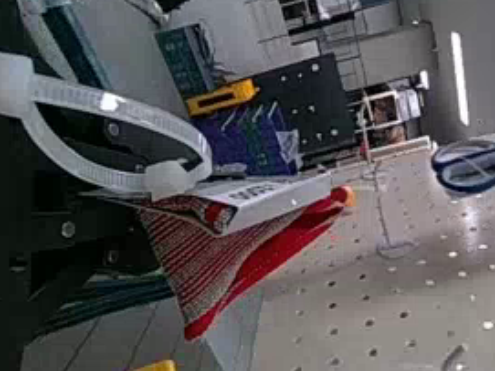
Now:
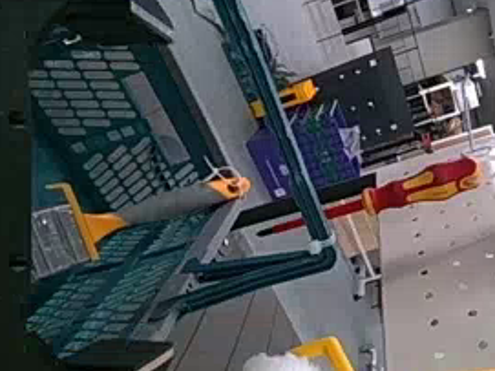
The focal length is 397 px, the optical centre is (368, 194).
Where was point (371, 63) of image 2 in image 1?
[313, 67]
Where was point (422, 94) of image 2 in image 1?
[366, 100]
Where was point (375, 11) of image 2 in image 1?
[324, 14]
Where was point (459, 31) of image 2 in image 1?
[403, 42]
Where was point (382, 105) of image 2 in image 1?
[323, 109]
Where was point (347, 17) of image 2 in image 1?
[295, 18]
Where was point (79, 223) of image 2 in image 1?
out of view
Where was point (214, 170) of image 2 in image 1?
moved
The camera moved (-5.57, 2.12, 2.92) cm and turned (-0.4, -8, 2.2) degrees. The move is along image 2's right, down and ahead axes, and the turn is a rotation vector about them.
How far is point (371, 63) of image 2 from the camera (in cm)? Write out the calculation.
Same point in image 1: (313, 67)
Lens distortion: small
Corrected for the turn = (313, 67) rotated by (0.4, 8, -2.2) degrees = (364, 66)
Parallax in x = 364 - 371 = -7 px, too small to triangulate
Depth by eye ≈ 321.9 cm
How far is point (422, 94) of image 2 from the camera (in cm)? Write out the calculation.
Same point in image 1: (366, 100)
Lens distortion: small
Corrected for the turn = (366, 100) rotated by (0.4, 8, -2.2) degrees = (418, 95)
Parallax in x = 418 - 422 = -4 px, too small to triangulate
Depth by eye ≈ 537.6 cm
